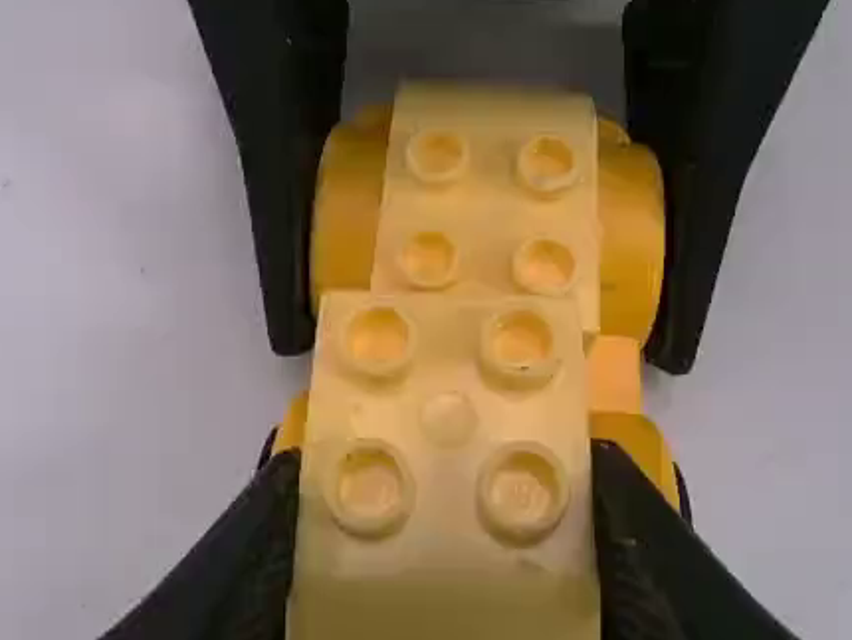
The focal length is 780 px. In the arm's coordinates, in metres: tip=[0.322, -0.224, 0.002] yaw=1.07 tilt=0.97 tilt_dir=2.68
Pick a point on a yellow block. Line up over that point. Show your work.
Yellow block: pixel (446, 506)
Going straight down, the gripper lands at: (446, 488)
Gap right in the image ≈ 0.001 m
Gap up in the image ≈ -0.004 m
Image right, in the arm's axes = (cos(yaw), sin(yaw)) = (cos(1.07), sin(1.07)) = (0.480, 0.877)
Image up, in the arm's axes = (-sin(yaw), cos(yaw)) = (-0.877, 0.480)
Move = gap right × image right + gap up × image up = 0.001 × (0.480, 0.877) + (-0.004) × (-0.877, 0.480) = (0.004, -0.001) m
Goal = tip + move = (0.322, -0.224) + (0.004, -0.001) = (0.326, -0.225) m
Distance to move = √(0.004² + (-0.001)²) = 0.004 m
Lined up before the move (within 0.02 m)? 0.004 < 0.02, so yes
